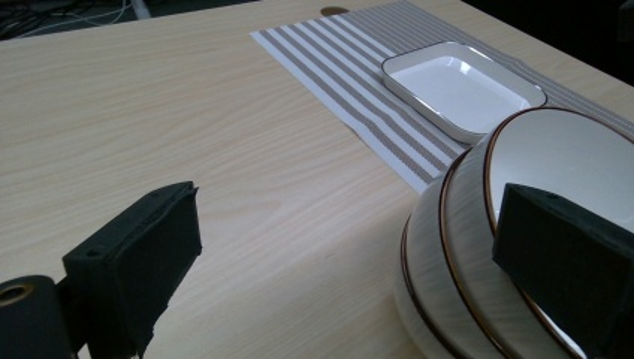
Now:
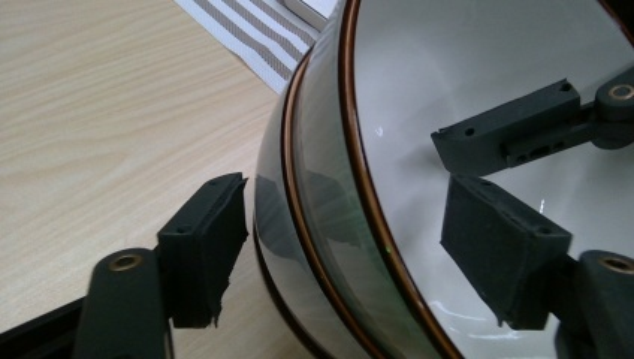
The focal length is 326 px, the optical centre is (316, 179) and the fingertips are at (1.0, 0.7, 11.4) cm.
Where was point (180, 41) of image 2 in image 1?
[308, 116]
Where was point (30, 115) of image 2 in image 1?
[218, 171]
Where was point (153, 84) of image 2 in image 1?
[293, 150]
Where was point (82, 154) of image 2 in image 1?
[253, 201]
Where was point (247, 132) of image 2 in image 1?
[363, 191]
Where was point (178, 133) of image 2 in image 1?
[314, 189]
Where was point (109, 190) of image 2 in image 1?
[272, 228]
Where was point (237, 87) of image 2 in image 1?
[352, 154]
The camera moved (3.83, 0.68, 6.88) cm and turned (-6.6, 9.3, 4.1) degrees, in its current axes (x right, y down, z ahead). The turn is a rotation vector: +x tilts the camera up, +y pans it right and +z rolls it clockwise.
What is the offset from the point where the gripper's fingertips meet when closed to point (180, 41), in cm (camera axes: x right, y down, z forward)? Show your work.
Match in image 1: (308, 116)
Lens distortion: small
Without the rotation = (308, 116) rotated by (6.6, -9.3, -4.1) degrees = (247, 77)
Shift in x = 247 - 180 = 67 px
Pixels from centre = 247 - 316 = -69 px
Depth = (focal length × move right - pixels from centre × move ahead) / shift = (326 × 3.83 - (-69) × 6.88) / 67 = (1248.58 - (-474.72)) / 67 = 1723.3 / 67 = 25.7 cm
Right of the camera ≈ -10.9 cm
Down from the camera ≈ -11.0 cm
From the fingertips = (right, down, depth) - fingertips = (-10.9, -11.0, 25.7) - (1.0, 0.7, 11.4) = (-11.9, -11.7, 14.3) cm
Between the fingers? no
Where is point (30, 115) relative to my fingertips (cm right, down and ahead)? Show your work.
Match in image 1: (218, 171)
Lens distortion: small
Without the rotation = (218, 171) rotated by (6.6, -9.3, -4.1) degrees = (154, 141)
Shift in x = 154 - 30 = 124 px
Pixels from centre = 154 - 316 = -162 px
Depth = (focal length × move right - pixels from centre × move ahead) / shift = (326 × 3.83 - (-162) × 6.88) / 124 = (1248.58 - (-1114.56)) / 124 = 2363.14 / 124 = 19.1 cm
Right of the camera ≈ -17.0 cm
Down from the camera ≈ -3.8 cm
From the fingertips = (right, down, depth) - fingertips = (-17.0, -3.8, 19.1) - (1.0, 0.7, 11.4) = (-18.0, -4.5, 7.7) cm
Between the fingers? no
